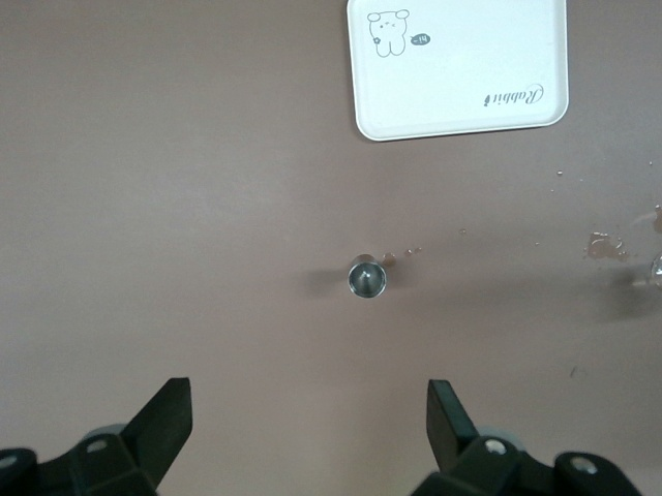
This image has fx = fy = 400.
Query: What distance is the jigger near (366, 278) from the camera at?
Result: 0.507 metres
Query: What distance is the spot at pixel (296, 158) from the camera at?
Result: 0.603 metres
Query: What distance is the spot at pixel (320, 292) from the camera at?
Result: 0.625 metres
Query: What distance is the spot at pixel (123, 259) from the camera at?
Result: 0.627 metres
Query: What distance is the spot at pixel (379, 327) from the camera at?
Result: 0.629 metres
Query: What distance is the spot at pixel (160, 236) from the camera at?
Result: 0.622 metres
